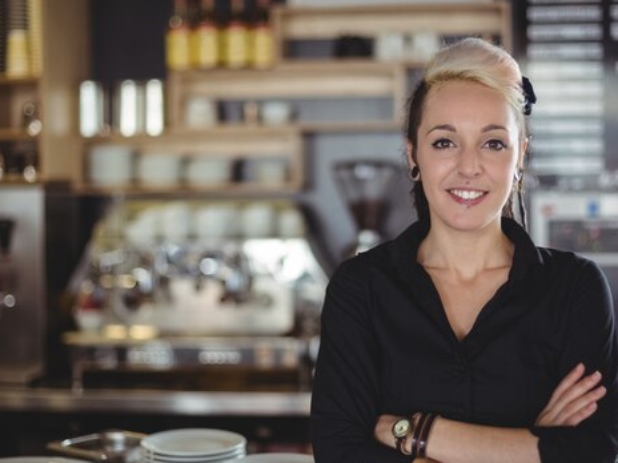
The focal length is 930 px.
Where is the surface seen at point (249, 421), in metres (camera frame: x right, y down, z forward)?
(-0.25, 0.80, 3.92)

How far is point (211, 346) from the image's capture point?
4.09 meters

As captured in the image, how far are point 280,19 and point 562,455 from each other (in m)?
3.36

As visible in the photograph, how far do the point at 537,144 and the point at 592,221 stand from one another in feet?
1.40

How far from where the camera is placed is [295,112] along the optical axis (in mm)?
4731

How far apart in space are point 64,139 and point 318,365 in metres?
3.18

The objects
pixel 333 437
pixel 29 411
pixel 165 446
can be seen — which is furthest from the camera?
pixel 29 411

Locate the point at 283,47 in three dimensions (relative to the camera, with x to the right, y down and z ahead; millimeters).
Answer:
(-127, -906, 4594)

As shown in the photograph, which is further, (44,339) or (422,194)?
(44,339)

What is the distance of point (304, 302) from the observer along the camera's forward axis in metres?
4.18

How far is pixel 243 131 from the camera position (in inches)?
174

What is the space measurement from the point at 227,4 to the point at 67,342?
1.87 metres

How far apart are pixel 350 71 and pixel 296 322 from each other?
1.24 metres

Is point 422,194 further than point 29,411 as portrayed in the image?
No

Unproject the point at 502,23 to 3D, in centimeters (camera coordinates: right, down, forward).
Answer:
(90, -97, 431)

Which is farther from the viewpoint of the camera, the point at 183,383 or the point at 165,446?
the point at 183,383

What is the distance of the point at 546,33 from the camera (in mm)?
4232

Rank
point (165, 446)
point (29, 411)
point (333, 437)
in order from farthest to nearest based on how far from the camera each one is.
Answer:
1. point (29, 411)
2. point (165, 446)
3. point (333, 437)

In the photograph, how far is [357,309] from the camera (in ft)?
5.41

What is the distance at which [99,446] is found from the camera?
2.07 m

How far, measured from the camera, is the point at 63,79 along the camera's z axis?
4541mm

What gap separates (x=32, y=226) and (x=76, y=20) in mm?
1074

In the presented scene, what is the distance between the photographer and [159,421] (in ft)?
13.0
